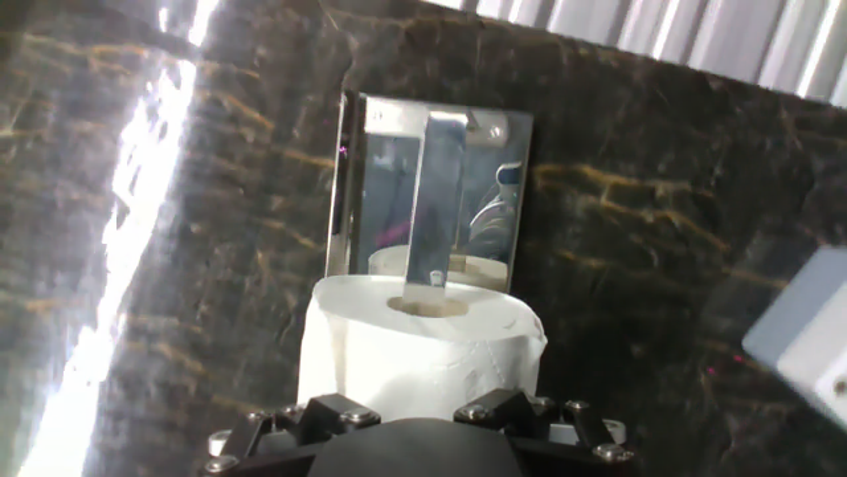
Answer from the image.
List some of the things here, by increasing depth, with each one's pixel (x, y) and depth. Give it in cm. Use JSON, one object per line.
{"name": "metal toilet paper holder", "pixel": [444, 182], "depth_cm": 25.0}
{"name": "white plastic box", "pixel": [802, 337], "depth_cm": 28.4}

